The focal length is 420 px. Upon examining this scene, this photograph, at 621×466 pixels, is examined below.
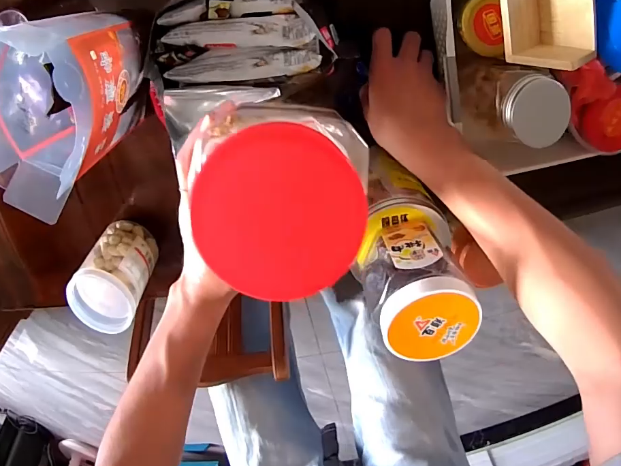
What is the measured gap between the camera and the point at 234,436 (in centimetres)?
67.2

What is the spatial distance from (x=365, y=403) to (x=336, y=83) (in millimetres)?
477

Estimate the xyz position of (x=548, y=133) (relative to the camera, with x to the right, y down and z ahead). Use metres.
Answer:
(0.202, -0.081, 0.310)

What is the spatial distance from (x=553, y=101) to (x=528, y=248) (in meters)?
0.135

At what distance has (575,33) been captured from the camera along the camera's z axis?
1.045 ft

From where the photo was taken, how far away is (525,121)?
0.306 meters

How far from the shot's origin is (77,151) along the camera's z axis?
263 millimetres

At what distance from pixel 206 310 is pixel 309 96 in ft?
0.734

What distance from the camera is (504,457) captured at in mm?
1652

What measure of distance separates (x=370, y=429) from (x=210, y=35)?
57.9cm

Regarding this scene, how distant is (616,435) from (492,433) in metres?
2.164

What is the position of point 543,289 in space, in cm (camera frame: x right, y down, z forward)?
(16.3, 4.4, 26.4)

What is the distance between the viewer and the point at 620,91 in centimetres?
35.4

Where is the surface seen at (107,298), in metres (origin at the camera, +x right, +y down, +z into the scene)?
(-0.266, 0.092, 0.501)

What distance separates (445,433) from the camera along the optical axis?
553mm

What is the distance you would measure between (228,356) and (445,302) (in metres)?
0.513

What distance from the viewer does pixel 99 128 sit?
0.302 metres

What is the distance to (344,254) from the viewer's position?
8.25 inches
